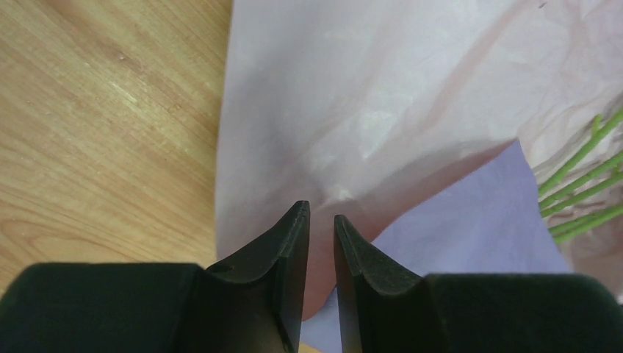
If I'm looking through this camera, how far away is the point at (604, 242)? The camera is 23.5 cm from the point at (604, 242).
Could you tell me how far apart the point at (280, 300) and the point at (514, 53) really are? Roughly 17.6 cm in a straight line.
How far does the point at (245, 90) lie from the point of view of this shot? Somewhere near 13.7 cm.
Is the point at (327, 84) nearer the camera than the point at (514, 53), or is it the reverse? Closer: the point at (327, 84)
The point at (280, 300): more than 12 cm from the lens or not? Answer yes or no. no
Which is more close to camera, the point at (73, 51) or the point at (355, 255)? Should be the point at (355, 255).
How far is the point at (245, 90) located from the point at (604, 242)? The distance is about 27.8 cm.
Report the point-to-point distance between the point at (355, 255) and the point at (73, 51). Straight line: 12.6 cm.
